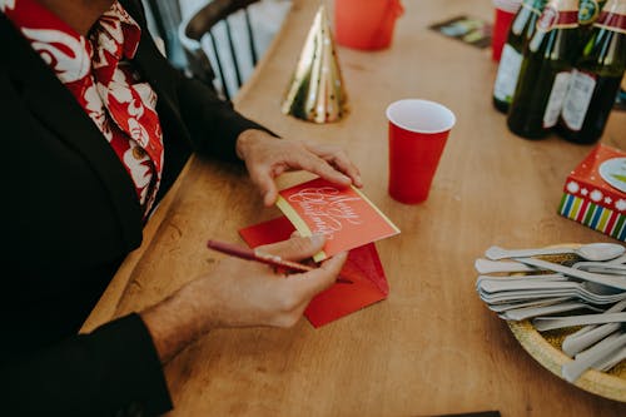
the pencil near (262, 257) depth estimate (inches) = 27.5
nearer the camera, the surface at (29, 107) or the gold party hat near (317, 78) = surface at (29, 107)
Distance (the pencil near (262, 257), the card with white lettering near (334, 216)) (inches) = 5.2
dist the red plastic cup near (416, 147) to the gold party hat near (317, 78) (inches) = 11.3
estimated depth of the card with white lettering near (334, 216) (inches) = 31.5
Euclidean distance the surface at (29, 107) to the surface at (182, 155) (inches) = 11.2
